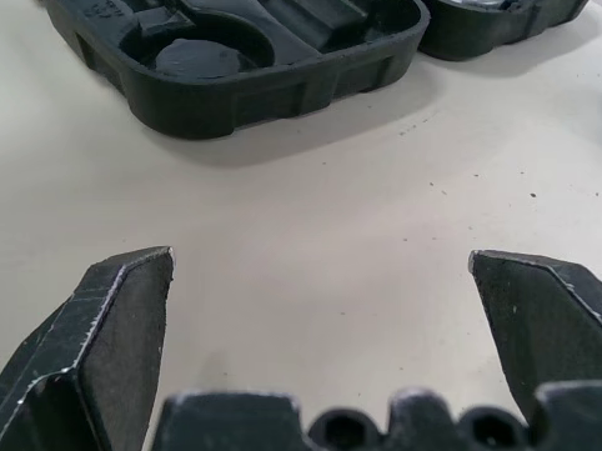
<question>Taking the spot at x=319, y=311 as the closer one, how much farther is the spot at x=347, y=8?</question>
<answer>0.106 m</answer>
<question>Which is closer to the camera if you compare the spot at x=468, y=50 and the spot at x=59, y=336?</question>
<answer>the spot at x=59, y=336</answer>
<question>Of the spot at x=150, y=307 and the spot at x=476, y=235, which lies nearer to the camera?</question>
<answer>the spot at x=150, y=307</answer>
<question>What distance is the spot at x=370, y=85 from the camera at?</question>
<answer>0.223 m</answer>
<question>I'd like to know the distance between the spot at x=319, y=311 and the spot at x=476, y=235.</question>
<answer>0.068 m</answer>
